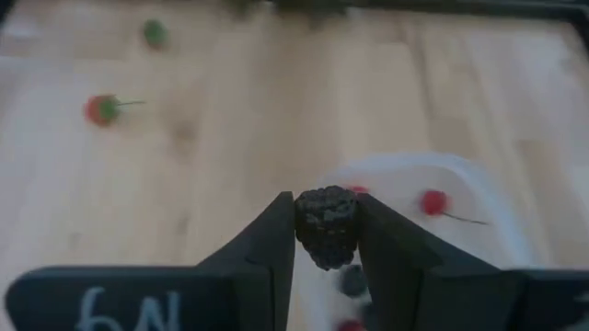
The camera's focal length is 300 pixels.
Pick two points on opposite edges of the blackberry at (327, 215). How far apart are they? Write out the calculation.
Real size ≈ 2.9 cm
Endpoints: (326, 187), (329, 269)
Size in pixels = √((329 - 326)² + (269 - 187)²) = 82 px
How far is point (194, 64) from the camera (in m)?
0.320
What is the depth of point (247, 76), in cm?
31.9
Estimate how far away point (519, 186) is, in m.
0.290
